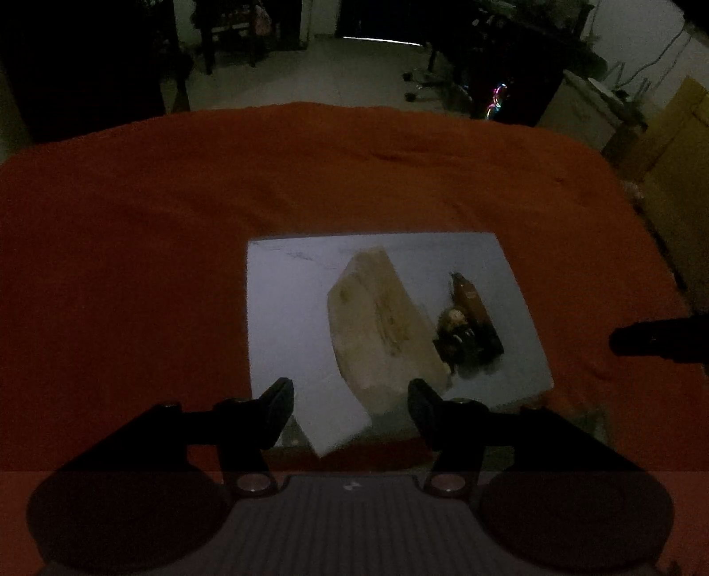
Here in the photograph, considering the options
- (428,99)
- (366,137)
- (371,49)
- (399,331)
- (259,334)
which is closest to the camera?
(399,331)

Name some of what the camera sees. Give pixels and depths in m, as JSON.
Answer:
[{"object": "pale floor", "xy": [354, 76], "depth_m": 1.728}, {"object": "white sheet", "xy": [284, 310], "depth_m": 0.347}]

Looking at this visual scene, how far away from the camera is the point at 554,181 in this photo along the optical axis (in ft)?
1.972

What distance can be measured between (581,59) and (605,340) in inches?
51.82

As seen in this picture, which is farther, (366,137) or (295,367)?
(366,137)

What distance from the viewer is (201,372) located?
333mm

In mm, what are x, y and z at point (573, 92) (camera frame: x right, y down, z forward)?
(784, -747, 818)

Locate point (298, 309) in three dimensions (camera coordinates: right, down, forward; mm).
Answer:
(-61, 9, 350)

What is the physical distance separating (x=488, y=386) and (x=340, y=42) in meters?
2.821

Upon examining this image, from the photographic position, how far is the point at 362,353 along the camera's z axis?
271mm

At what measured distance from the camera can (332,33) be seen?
6.826 ft

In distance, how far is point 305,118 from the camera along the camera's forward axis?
590 millimetres

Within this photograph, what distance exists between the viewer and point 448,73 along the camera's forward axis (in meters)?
1.590

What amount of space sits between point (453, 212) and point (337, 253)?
0.732 feet

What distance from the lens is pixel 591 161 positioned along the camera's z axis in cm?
69.6

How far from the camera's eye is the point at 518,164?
60.8 cm

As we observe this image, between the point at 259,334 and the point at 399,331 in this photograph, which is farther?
the point at 259,334

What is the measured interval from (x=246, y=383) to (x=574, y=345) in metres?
0.440
